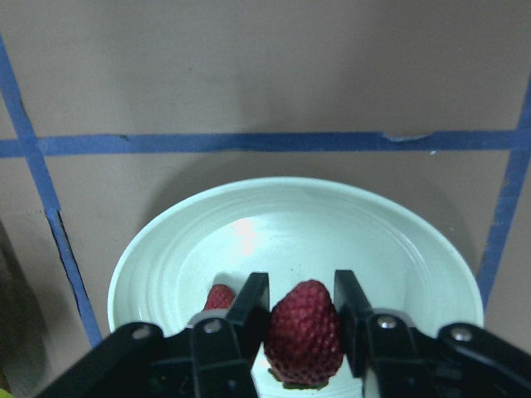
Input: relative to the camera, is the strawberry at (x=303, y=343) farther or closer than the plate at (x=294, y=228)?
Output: closer
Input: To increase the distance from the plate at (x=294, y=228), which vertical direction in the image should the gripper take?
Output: down
